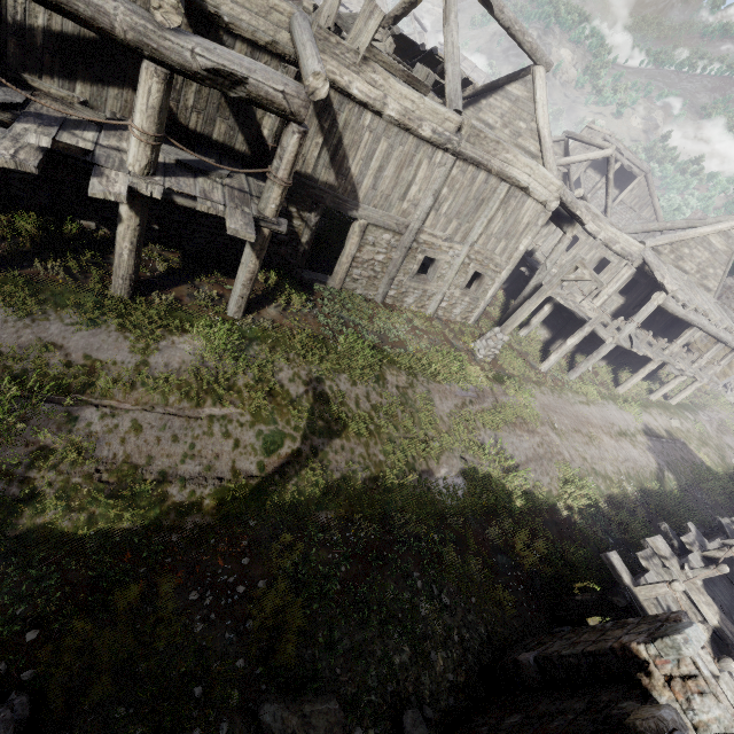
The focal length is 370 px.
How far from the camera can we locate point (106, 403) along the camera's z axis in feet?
20.3

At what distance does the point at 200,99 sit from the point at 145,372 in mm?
5799

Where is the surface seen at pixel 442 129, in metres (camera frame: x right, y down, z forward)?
(1.99, -6.32, 9.74)

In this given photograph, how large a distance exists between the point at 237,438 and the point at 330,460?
1909mm

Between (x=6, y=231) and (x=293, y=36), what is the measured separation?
22.6 ft

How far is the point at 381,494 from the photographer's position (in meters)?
7.59

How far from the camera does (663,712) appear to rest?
3.55 metres

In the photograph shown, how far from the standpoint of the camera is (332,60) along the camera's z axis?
7.93m

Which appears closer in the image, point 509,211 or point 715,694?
point 715,694

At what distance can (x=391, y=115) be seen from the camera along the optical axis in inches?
356

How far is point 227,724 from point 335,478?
374cm

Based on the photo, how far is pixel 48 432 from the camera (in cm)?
548

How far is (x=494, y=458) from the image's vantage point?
1005 centimetres

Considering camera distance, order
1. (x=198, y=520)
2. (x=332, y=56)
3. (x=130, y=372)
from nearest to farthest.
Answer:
(x=198, y=520), (x=130, y=372), (x=332, y=56)

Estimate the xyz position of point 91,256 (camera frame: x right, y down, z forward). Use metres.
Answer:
(-6.11, -2.45, 8.13)

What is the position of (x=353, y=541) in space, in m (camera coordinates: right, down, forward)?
(-0.25, 3.29, 6.90)

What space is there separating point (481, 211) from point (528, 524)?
9.50m

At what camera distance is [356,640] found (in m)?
5.85

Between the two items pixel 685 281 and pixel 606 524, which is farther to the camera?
pixel 685 281

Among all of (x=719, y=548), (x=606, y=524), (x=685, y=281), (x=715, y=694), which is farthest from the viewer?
(x=685, y=281)

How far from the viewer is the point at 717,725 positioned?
157 inches

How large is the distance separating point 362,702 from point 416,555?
8.37 ft

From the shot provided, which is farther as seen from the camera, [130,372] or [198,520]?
[130,372]
